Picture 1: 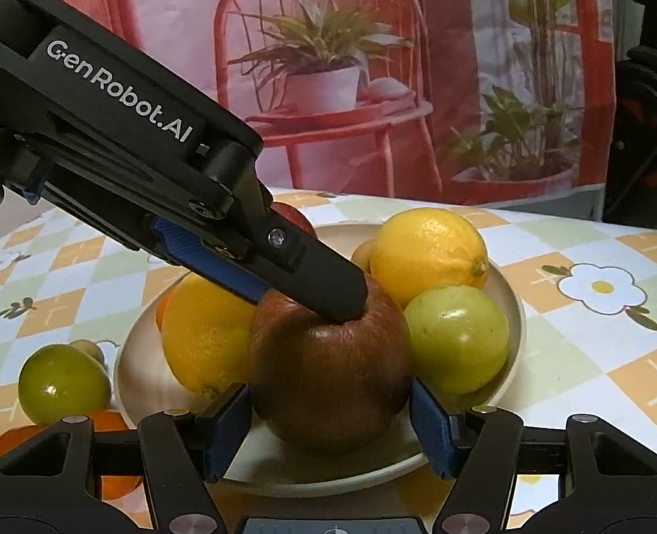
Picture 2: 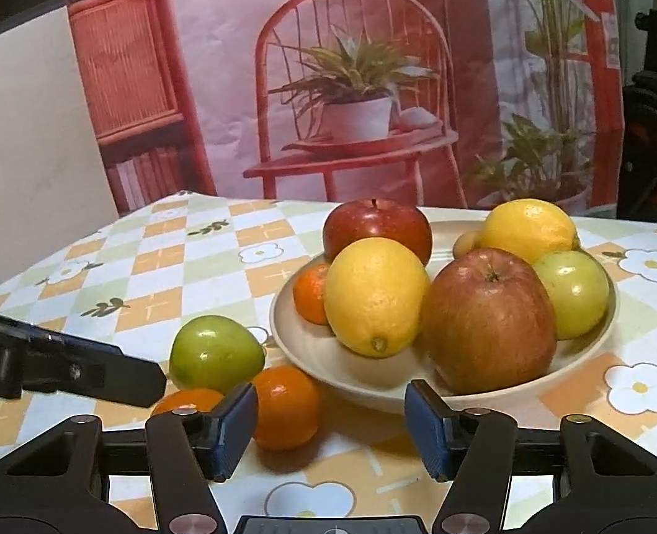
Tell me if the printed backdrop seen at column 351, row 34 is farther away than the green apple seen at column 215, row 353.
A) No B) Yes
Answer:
B)
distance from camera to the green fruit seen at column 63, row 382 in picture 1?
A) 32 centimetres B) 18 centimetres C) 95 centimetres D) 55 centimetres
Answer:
B)
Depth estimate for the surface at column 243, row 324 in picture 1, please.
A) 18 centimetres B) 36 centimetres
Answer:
A)
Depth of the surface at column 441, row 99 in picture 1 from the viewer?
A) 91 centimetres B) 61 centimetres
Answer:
A)
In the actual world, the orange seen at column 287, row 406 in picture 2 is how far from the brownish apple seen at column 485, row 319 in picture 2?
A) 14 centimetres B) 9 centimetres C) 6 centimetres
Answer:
B)
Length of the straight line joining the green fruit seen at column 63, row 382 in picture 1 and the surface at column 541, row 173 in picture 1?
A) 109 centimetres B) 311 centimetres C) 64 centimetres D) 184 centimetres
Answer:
A)
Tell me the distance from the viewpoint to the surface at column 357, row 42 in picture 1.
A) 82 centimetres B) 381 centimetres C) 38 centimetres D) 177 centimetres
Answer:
A)
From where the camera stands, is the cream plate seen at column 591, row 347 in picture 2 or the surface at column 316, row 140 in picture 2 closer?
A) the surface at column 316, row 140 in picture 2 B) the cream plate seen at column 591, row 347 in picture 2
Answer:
B)
